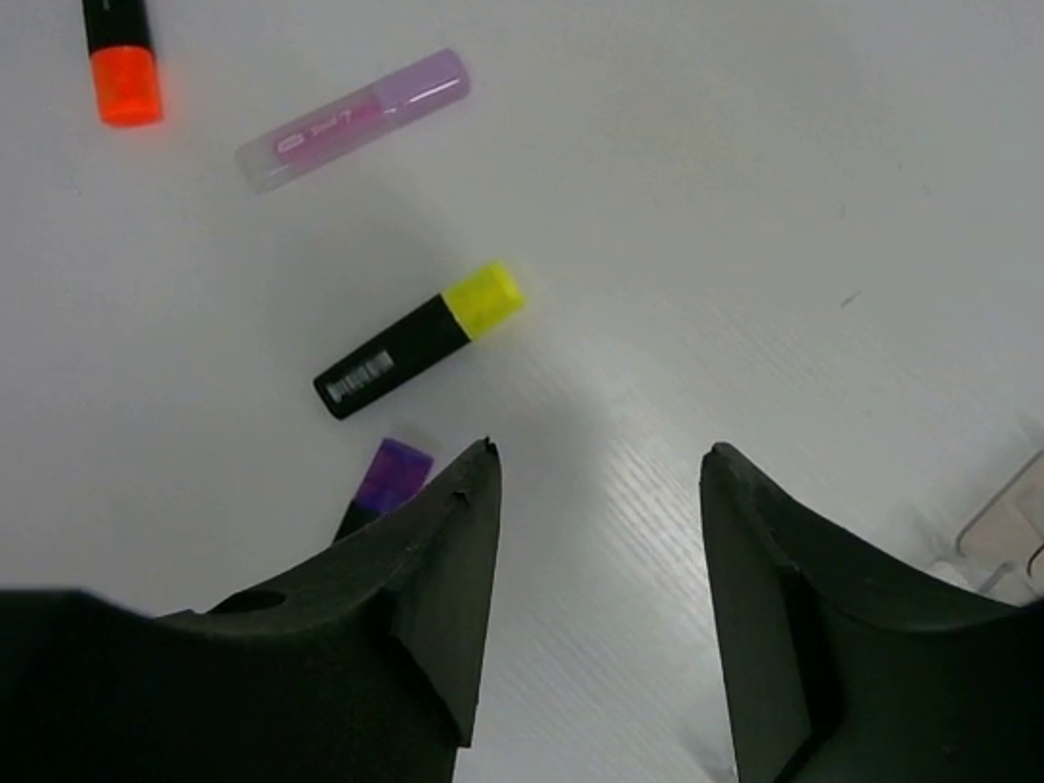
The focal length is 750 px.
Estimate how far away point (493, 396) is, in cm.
36.5
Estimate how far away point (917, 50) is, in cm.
40.1
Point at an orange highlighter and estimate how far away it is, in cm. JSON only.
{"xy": [115, 16], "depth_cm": 35.2}
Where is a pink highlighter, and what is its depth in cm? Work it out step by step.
Location: (434, 83)
Edges: (244, 173), (464, 67)
Size in pixels = sqrt((464 - 244)^2 + (173 - 67)^2) = 244 px
True size ≈ 11.9 cm
Distance from the camera = focal length * true size / size in pixels = 750 * 11.9 / 244 = 36.6 cm
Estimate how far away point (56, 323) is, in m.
0.350
